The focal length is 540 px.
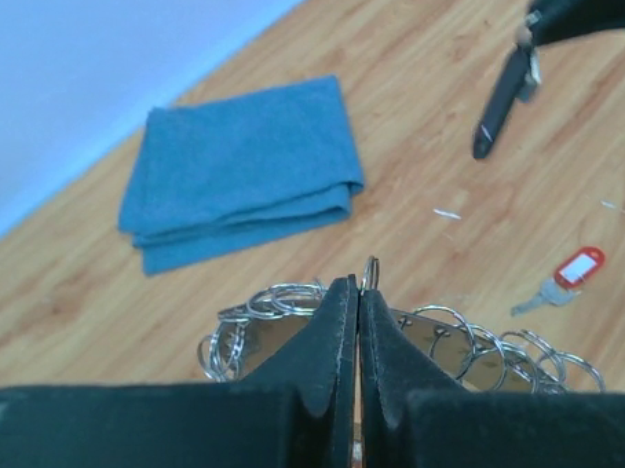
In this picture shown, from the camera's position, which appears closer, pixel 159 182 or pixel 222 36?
pixel 159 182

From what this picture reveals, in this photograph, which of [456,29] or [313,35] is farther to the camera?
[313,35]

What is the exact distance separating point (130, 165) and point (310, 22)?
1.037 ft

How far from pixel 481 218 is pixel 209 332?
0.266 metres

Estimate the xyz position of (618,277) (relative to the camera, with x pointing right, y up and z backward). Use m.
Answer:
(0.248, -0.035, -0.414)

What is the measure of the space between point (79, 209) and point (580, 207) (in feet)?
1.762

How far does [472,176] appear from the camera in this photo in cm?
51.5

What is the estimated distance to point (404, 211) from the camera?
1.683 ft

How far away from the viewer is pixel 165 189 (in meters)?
0.586

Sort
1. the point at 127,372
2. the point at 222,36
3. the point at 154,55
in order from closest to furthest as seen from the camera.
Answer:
1. the point at 127,372
2. the point at 154,55
3. the point at 222,36

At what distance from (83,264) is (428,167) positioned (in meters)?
0.374

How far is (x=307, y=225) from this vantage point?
1.735ft

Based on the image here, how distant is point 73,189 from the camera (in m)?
0.665

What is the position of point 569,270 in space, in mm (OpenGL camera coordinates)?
(212, -30, -426)

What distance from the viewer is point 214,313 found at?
1.649ft

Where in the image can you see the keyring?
(580,266)

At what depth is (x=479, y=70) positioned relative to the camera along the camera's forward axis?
0.602 metres

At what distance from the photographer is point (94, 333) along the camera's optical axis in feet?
1.727

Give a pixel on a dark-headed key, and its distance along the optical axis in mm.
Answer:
(504, 102), 192 mm
